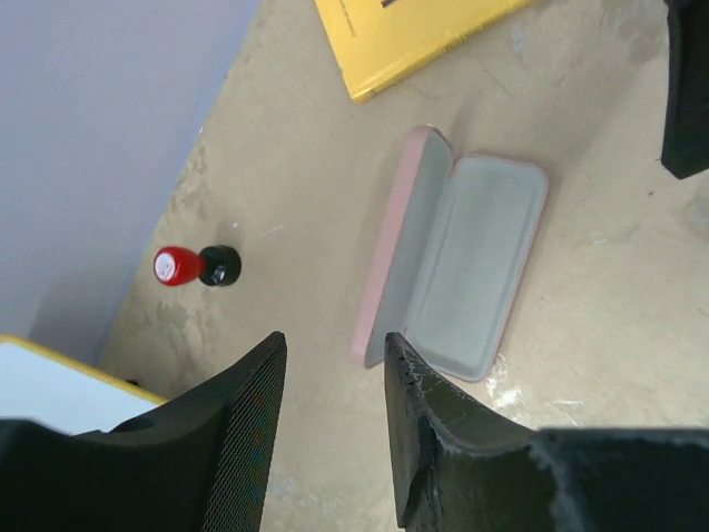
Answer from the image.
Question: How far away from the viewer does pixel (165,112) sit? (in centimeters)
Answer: 41.8

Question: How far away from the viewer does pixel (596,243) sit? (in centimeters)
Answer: 30.0

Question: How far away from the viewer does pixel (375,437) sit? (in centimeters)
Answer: 36.9

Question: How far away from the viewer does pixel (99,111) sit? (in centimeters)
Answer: 36.8

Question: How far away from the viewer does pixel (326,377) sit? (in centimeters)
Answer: 39.0

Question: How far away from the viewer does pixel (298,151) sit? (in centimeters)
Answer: 40.6

